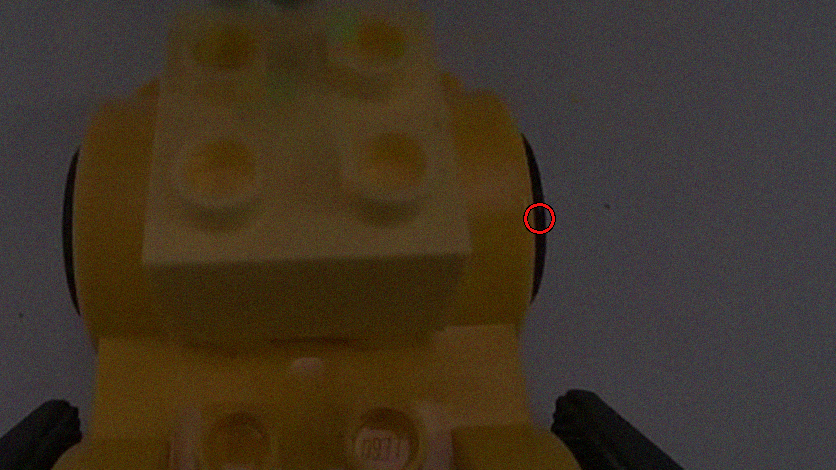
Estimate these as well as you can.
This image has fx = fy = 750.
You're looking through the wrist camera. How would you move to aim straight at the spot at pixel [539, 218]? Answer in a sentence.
The in-plane displacement between the gripper axis and the spot at pixel [539, 218] amounts to 2.9 centimetres to the right and 2.5 centimetres up.
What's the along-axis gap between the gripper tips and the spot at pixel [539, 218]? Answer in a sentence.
The approach depth from the fingertips to the spot at pixel [539, 218] is about 1.4 centimetres.
